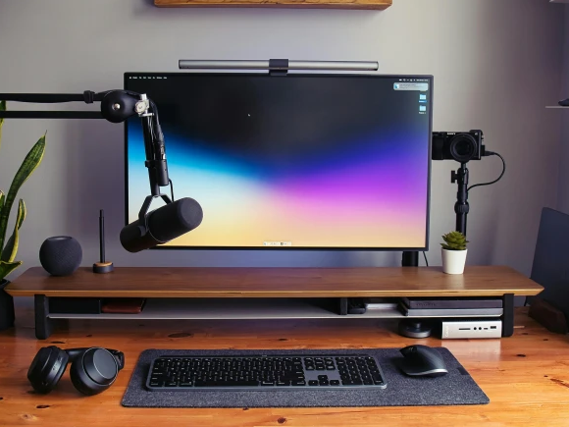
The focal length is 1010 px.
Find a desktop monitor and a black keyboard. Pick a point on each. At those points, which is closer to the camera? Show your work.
Desktop monitor: pixel (292, 158), depth ≈ 214.7 cm
Black keyboard: pixel (266, 372), depth ≈ 185.5 cm
Comparison: 185.5 < 214.7
Closer to the camera: black keyboard
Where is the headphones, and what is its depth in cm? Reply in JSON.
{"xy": [80, 371], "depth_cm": 177.8}
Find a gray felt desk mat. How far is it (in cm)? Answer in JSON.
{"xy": [314, 398], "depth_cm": 178.5}
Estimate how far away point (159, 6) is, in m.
2.297
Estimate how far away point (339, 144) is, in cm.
214.5
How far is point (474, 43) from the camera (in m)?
2.372
